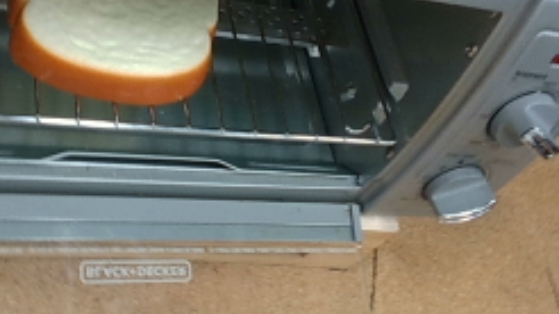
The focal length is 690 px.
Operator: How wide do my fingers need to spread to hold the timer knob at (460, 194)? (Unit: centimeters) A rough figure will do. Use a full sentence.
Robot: The timer knob at (460, 194) has a width of 4 centimetres.
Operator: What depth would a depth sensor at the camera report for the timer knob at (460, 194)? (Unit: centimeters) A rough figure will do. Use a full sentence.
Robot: The z-distance from the camera to the timer knob at (460, 194) is 40 centimetres.
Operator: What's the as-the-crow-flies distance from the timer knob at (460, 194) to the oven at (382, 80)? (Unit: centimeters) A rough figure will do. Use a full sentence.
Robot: In the real scene, the timer knob at (460, 194) and the oven at (382, 80) are separated by 8 centimetres, point to point.
